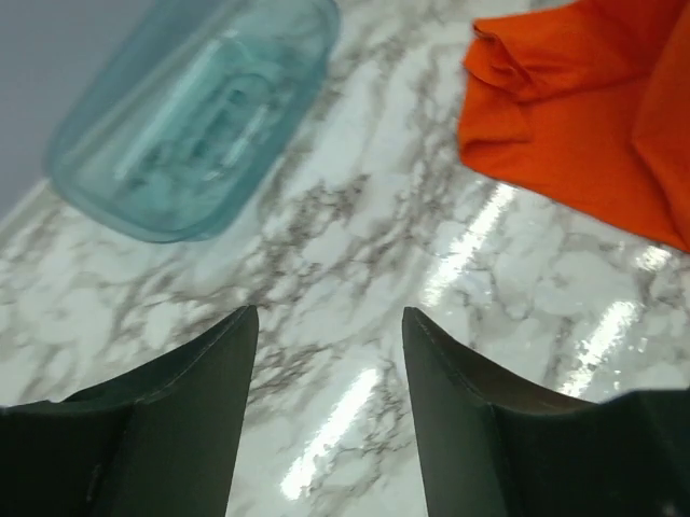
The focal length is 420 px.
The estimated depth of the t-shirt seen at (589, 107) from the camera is 48 centimeters.
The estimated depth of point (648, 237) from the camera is 42 centimeters.
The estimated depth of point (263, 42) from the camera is 58 centimeters.
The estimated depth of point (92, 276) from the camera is 51 centimeters.
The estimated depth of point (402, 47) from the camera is 55 centimeters.
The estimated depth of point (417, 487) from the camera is 39 centimeters.
